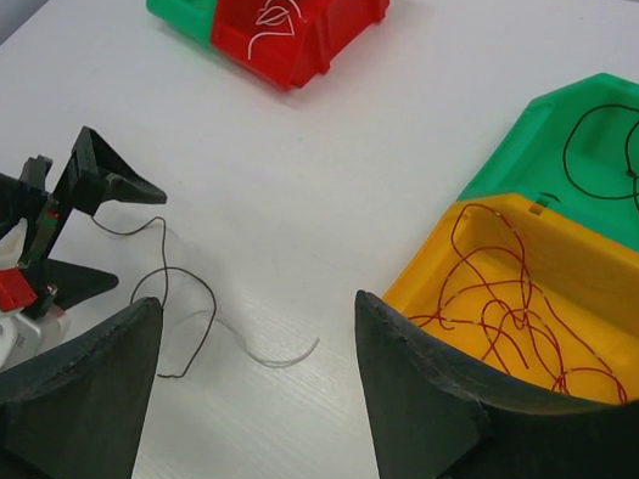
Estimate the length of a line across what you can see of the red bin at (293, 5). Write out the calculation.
Actual size ≈ 17.7 cm
Edges: (214, 18), (381, 18)
Size in the image = 381 − 214 = 167 px
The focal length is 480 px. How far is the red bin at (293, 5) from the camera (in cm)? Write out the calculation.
Depth = focal length × actual size / size in the image = 480 × 17.7 / 167 = 50.9 cm
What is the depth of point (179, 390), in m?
0.38
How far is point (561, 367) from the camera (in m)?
0.32
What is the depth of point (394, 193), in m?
0.42
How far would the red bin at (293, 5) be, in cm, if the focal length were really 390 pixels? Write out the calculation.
Depth = focal length × actual size / size in the image = 390 × 17.7 / 167 = 41.3 cm
